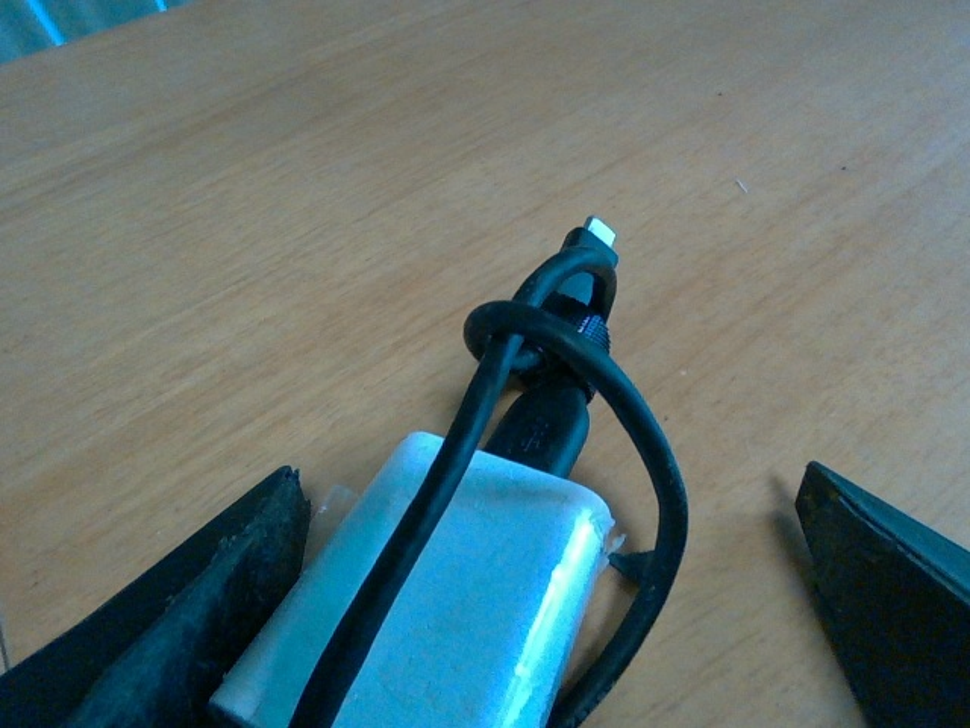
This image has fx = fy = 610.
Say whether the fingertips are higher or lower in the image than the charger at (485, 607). Higher.
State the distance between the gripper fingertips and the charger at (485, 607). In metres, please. 0.026 metres.
